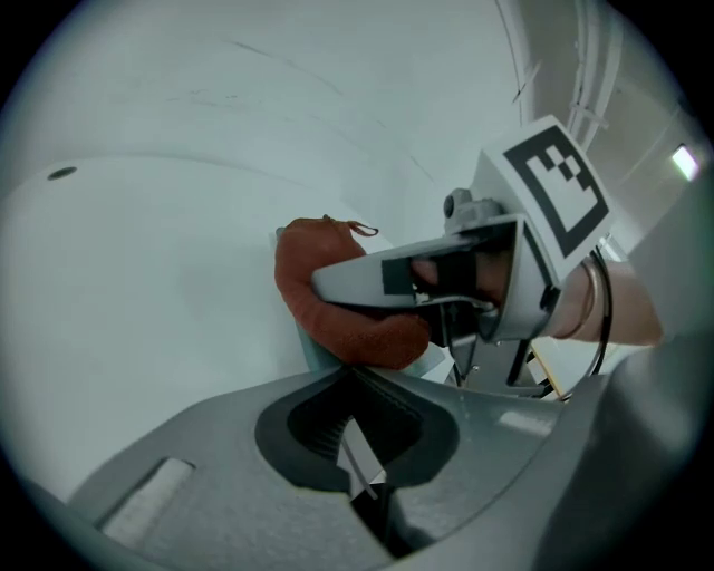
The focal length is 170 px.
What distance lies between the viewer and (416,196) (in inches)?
33.07

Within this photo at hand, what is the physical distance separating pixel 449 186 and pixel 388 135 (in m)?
0.643

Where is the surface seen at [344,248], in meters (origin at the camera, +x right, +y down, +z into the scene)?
(-0.009, -0.028, 0.133)

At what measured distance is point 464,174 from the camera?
0.905m

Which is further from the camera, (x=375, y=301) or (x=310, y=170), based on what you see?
(x=310, y=170)

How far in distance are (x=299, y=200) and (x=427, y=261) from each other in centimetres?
37.2

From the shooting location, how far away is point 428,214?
1033mm

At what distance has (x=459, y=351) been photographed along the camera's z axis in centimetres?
11.0

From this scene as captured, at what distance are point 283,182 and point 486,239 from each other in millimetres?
520

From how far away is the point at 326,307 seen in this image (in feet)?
0.402

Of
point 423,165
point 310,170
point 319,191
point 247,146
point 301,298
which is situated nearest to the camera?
point 301,298

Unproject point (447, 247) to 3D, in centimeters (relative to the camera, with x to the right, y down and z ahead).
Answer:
(5.2, -2.0, 8.7)

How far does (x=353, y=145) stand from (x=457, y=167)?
768 millimetres

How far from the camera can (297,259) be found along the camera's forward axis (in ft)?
0.429

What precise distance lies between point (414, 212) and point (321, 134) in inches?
27.52

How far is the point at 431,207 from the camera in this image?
98.9 cm

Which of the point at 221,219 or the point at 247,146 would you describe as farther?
the point at 247,146

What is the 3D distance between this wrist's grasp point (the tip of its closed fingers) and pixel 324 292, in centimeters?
5.8

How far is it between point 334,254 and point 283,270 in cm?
4.4

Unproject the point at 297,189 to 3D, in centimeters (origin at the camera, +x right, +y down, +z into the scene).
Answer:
(-16.7, -27.1, 43.3)

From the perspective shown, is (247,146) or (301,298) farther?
(247,146)

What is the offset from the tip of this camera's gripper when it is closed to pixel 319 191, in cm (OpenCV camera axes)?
(-13.4, -37.6, 43.0)

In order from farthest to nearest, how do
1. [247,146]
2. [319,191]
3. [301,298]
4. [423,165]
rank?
[423,165] > [319,191] > [247,146] > [301,298]

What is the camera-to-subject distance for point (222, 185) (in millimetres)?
240

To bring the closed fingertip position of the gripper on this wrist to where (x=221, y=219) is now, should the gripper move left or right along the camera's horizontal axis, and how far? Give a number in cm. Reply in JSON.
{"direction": "left", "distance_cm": 18.7}

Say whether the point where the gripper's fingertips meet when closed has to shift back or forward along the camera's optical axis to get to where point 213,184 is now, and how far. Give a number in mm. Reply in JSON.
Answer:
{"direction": "forward", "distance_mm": 118}

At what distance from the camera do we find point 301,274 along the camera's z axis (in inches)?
5.17
